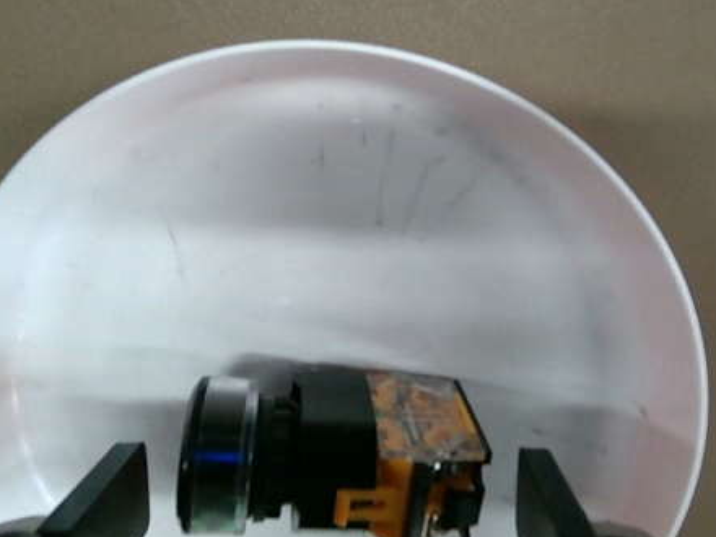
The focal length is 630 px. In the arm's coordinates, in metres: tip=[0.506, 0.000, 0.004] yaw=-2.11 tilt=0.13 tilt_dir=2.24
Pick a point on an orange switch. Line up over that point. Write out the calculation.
Orange switch: at (373, 506)
Spot straight below the gripper: (338, 463)
Gap right in the picture: about 0.010 m
Gap up in the picture: about 0.006 m (measured parallel to the ground, though from here the point appears below the landing spot)
Picture right, in the arm's axes = (cos(yaw), sin(yaw)) = (cos(-2.11), sin(-2.11)) = (-0.513, -0.858)
Picture up, in the arm's axes = (-sin(yaw), cos(yaw)) = (0.858, -0.513)
Move = gap right * picture right + gap up * picture up = 0.010 * (-0.513, -0.858) + 0.006 * (0.858, -0.513) = (0.000, -0.012) m
Target = tip + move = (0.506, 0.000) + (0.000, -0.012) = (0.506, -0.012) m
Distance to move = sqrt(0.000^2 + (-0.012)^2) = 0.012 m
Already lined up (within 0.02 m)? 0.012 < 0.02, so yes
